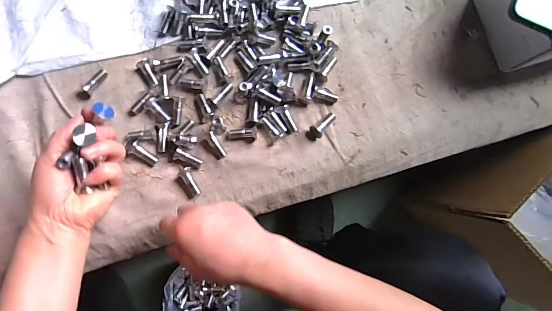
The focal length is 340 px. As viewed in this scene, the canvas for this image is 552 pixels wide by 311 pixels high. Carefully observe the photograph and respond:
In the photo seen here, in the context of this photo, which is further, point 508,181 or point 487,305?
point 508,181

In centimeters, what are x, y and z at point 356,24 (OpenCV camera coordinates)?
(10.8, -17.8, 47.6)

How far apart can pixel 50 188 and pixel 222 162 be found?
0.187 metres

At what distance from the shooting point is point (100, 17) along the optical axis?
432mm

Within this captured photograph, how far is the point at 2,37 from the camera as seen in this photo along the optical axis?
416mm

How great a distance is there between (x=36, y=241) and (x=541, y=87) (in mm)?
633

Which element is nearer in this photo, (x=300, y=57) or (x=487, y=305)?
(x=487, y=305)

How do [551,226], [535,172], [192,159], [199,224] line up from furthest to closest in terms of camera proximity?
[551,226]
[535,172]
[192,159]
[199,224]

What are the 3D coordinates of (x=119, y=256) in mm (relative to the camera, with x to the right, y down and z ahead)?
(-190, 122, 407)

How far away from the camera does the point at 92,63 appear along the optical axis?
42.3 cm

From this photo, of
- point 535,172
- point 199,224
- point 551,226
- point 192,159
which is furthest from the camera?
point 551,226

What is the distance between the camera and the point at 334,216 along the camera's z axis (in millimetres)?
742

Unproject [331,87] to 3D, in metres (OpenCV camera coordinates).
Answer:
(0.073, -0.090, 0.460)

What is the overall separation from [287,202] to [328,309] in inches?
7.55

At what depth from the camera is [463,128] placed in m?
0.480

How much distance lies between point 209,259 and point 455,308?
230 mm

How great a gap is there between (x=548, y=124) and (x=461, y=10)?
0.203 m

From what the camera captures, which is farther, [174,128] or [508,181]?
[508,181]

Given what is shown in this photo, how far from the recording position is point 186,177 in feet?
1.346

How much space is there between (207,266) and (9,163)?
0.968 ft

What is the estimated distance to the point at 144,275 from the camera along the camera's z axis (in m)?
0.679

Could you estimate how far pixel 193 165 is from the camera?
0.418 metres

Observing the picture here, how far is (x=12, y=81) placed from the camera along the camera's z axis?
1.356ft
